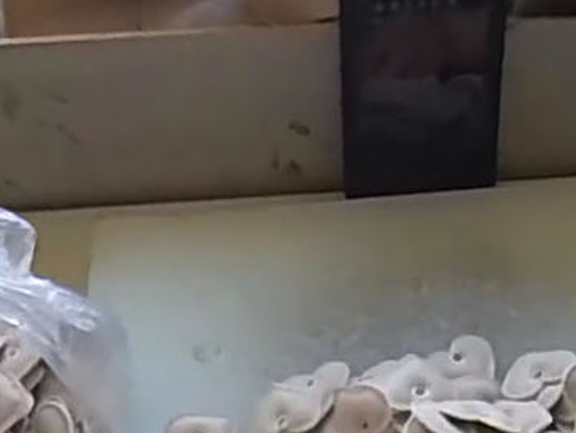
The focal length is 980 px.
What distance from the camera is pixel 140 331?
0.472 metres

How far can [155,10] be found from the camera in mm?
603

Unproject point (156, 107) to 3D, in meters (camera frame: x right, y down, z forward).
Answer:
(-0.070, -0.058, 0.532)

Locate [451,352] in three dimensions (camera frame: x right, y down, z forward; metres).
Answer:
(0.076, 0.063, 0.449)

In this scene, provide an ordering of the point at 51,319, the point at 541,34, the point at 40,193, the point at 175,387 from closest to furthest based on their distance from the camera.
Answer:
the point at 51,319 < the point at 175,387 < the point at 541,34 < the point at 40,193

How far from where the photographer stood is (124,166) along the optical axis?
554 millimetres

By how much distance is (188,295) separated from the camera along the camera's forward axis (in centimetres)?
48.5

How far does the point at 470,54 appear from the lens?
1.650ft

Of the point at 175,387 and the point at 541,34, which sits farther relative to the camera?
the point at 541,34

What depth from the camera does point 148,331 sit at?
0.472 meters

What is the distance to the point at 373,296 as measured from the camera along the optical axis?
47.8cm

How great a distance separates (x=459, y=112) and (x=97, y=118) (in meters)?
0.191

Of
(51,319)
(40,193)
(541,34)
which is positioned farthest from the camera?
(40,193)

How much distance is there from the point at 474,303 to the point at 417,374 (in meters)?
0.071

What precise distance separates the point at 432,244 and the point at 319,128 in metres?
0.098

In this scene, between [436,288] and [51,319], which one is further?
[436,288]

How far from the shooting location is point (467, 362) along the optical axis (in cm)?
44.3

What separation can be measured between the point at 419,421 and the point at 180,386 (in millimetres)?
119

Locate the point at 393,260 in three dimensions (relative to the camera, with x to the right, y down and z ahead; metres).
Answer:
(0.054, 0.022, 0.494)

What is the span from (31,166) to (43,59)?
0.246 ft

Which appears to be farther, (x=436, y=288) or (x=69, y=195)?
(x=69, y=195)

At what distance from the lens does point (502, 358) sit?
444 mm

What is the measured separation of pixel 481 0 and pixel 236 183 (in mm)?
175
